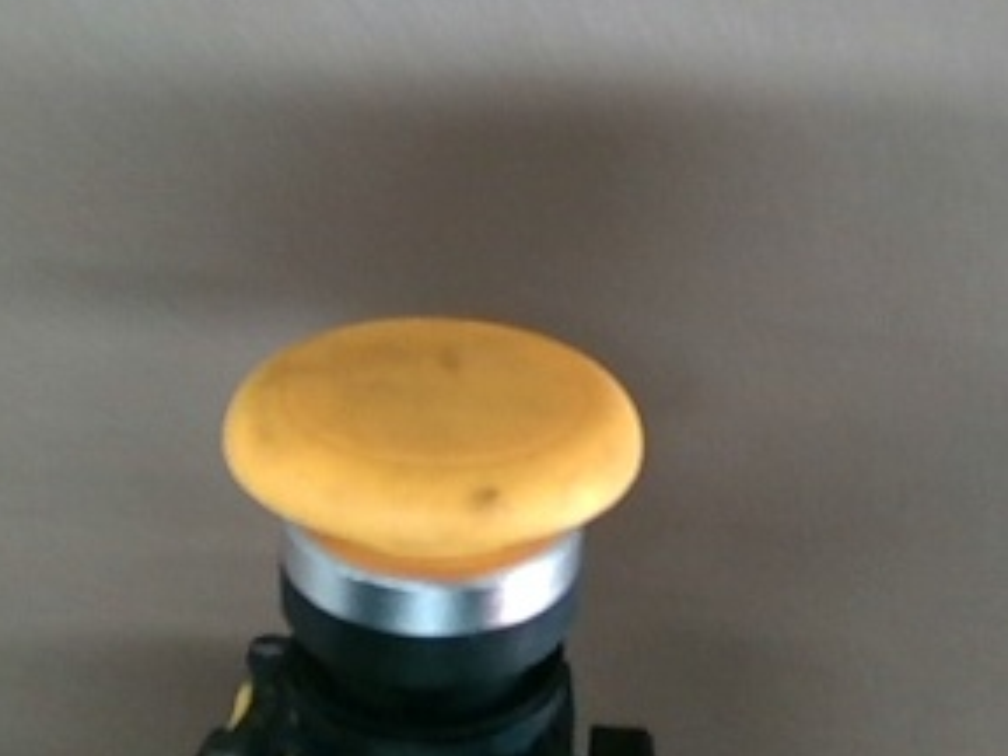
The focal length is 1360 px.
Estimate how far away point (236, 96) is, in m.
0.173
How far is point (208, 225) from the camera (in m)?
0.177
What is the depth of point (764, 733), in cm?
19.2
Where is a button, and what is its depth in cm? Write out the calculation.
Pixel: (432, 446)
Opposite edges: (225, 448), (642, 448)
Apparent span = 642 - 225 = 417 px
True span ≈ 3.9 cm
Distance from the camera = focal length · true span / apparent span = 1360 · 3.9 / 417 = 12.7 cm
